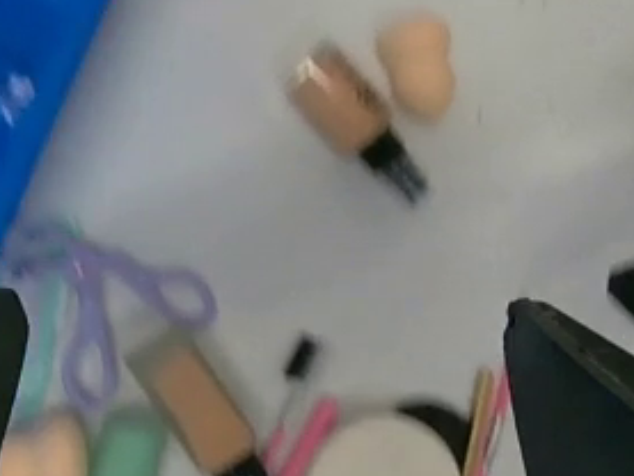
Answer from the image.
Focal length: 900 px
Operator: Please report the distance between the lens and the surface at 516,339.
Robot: 14.7 cm.
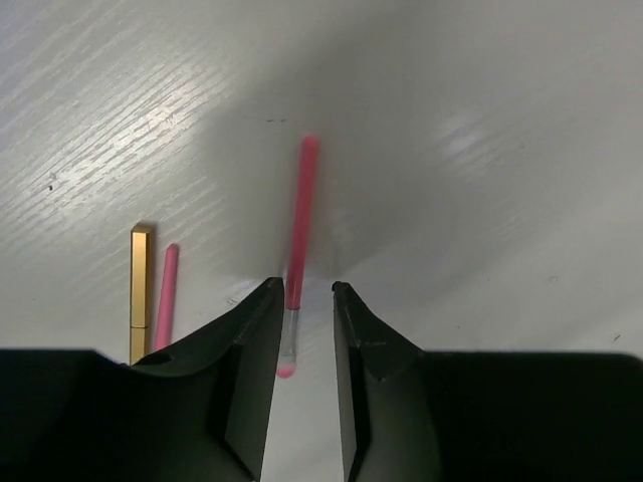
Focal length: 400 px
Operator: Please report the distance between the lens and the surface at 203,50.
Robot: 11.8 cm.
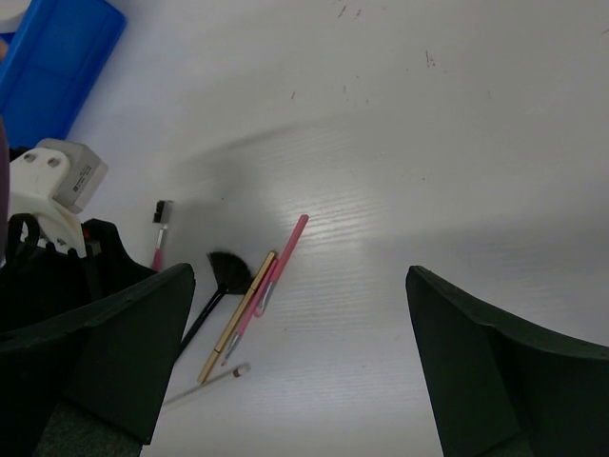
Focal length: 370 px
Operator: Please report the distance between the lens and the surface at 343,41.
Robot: 31.7 cm.
